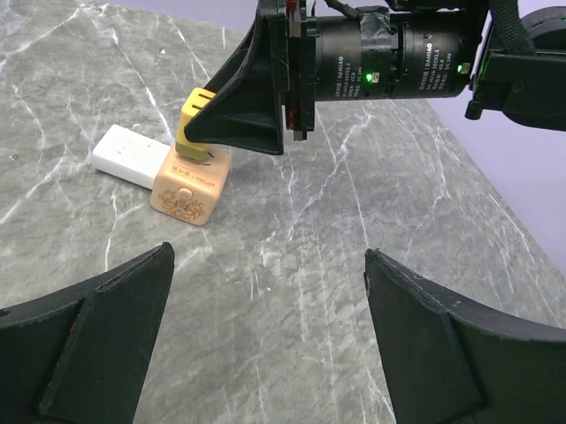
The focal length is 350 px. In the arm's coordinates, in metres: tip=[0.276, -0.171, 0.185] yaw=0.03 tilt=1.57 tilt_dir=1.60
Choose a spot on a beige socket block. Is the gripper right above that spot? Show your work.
Beige socket block: pixel (187, 185)
Spot straight below the gripper: (177, 361)
Gap right in the picture ≈ -0.030 m, after correcting for the viewing angle (in raw pixels, the point is right of the landing spot)
Gap up in the picture ≈ 0.127 m
Picture right, in the arm's axes = (cos(yaw), sin(yaw)) = (cos(0.03), sin(0.03)) = (1.000, 0.030)
Picture up, in the arm's axes = (-sin(yaw), cos(yaw)) = (-0.030, 1.000)
Move = gap right * picture right + gap up * picture up = -0.030 * (1.000, 0.030) + 0.127 * (-0.030, 1.000) = (-0.034, 0.126) m
New position = tip + move = (0.276, -0.171) + (-0.034, 0.126) = (0.242, -0.045) m
Distance to move = sqrt((-0.034)^2 + 0.126^2) = 0.131 m
Lined up (within 0.02 m)? 0.131 >= 0.02, so no
